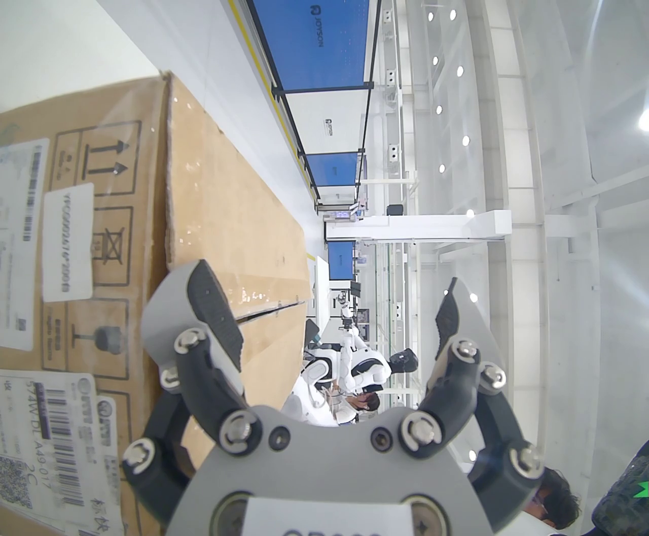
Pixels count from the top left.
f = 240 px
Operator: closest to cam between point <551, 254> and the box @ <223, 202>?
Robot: box @ <223, 202>
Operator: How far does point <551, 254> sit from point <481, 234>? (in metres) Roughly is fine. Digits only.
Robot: 1.12
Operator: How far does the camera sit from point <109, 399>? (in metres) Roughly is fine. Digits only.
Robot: 0.09
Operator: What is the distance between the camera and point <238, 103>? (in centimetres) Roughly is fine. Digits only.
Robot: 188
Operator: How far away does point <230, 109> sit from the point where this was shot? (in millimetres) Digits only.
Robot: 1760
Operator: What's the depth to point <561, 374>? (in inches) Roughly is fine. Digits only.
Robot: 137
